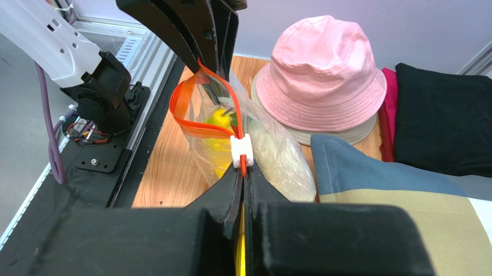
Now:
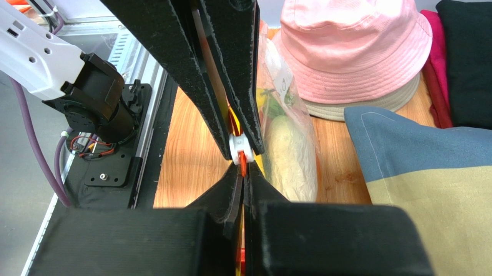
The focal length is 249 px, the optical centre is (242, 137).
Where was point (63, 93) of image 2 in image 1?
[82, 81]
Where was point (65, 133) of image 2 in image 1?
[63, 118]
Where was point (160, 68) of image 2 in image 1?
[161, 75]
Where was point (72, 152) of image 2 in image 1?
[66, 136]
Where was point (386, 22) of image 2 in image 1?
[350, 73]
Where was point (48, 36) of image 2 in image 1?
[76, 33]
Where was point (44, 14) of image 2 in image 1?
[59, 8]
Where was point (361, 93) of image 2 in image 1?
[327, 125]
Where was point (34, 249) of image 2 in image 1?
[15, 220]
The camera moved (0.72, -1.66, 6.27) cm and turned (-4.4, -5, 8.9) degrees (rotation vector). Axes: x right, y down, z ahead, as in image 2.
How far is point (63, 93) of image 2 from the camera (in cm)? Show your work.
In image 1: (82, 81)
Lens distortion: small
Without the rotation = (82, 81) rotated by (4.4, 5, -8.9) degrees = (101, 87)
Parallax in x = 101 - 63 = 38 px
Pixels from centre = 101 - 242 = -141 px
Depth = (focal length · move right - pixels from centre · move ahead) / parallax = (249 · 0.72 - (-141) · 6.27) / 38 = (179.28 - (-884.07)) / 38 = 1063.35 / 38 = 28.0 cm
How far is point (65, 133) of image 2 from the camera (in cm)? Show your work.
In image 1: (63, 118)
Lens distortion: small
Without the rotation = (63, 118) rotated by (4.4, 5, -8.9) degrees = (91, 125)
Parallax in x = 91 - 65 = 26 px
Pixels from centre = 91 - 242 = -151 px
Depth = (focal length · move right - pixels from centre · move ahead) / parallax = (249 · 0.72 - (-151) · 6.27) / 26 = (179.28 - (-946.77)) / 26 = 1126.05 / 26 = 43.3 cm
